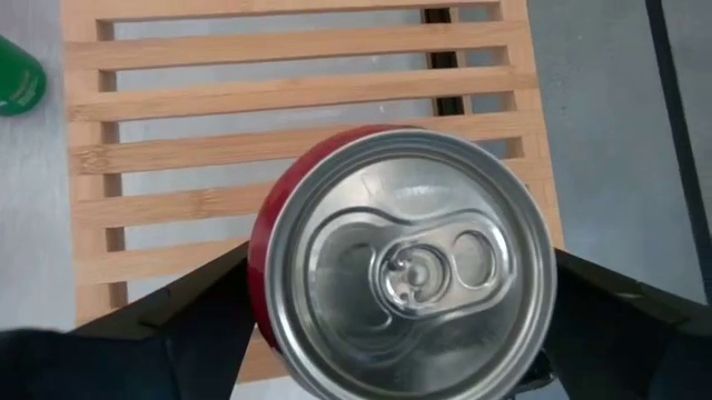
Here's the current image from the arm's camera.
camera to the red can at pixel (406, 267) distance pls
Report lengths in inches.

3.0

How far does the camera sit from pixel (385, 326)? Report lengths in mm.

75

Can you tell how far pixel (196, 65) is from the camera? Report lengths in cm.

18.7

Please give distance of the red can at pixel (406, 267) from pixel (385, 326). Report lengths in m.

0.013

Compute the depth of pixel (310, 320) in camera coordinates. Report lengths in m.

0.075

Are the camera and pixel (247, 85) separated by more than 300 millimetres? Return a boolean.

False

